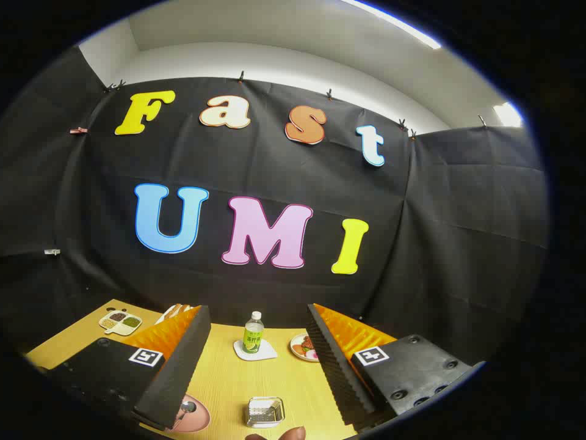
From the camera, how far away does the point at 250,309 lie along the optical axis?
2.665 feet

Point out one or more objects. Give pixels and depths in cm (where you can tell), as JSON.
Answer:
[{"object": "wire holder", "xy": [265, 410]}, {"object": "counter", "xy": [232, 379]}, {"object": "coaster", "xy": [256, 351], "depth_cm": 53.6}, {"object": "spoon", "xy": [185, 407]}, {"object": "divided tray", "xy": [119, 322], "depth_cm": 45.0}]

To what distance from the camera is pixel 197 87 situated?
69.6cm

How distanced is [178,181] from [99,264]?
648 mm

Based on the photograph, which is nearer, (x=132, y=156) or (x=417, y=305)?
(x=132, y=156)

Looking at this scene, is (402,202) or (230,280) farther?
(402,202)

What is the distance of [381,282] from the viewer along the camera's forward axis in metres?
0.995

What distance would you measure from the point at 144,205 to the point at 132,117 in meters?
0.553

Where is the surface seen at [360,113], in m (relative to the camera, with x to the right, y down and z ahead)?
(0.402, -0.676, 0.924)

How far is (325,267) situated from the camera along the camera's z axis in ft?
2.927

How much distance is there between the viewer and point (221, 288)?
0.776 metres

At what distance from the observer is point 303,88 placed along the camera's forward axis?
33.38 inches

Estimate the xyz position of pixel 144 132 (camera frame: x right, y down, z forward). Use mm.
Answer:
(-655, -484, 649)

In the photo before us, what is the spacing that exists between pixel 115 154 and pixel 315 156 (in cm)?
95.3

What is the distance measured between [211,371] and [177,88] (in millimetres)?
1373

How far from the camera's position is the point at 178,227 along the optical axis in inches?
28.36

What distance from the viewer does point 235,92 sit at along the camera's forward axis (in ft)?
2.452
